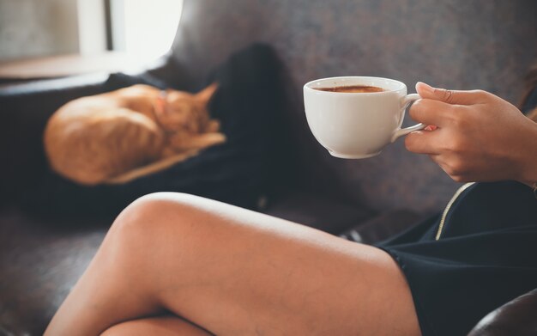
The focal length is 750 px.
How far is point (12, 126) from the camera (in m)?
1.221
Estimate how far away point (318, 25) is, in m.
1.301
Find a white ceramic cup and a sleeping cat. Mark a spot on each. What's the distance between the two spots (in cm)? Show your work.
White ceramic cup: at (357, 115), depth: about 75.0 cm
Sleeping cat: at (128, 133), depth: about 128.3 cm
Offset in the image plane: about 32.9 cm
Depth offset = 128.3 - 75.0 = 53.3 cm
Distance = sqrt(offset in the image plane^2 + depth offset^2) = sqrt(32.9^2 + 53.3^2) = 62.6 cm
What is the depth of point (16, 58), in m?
1.696
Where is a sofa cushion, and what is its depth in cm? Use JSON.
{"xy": [207, 168], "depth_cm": 125.0}
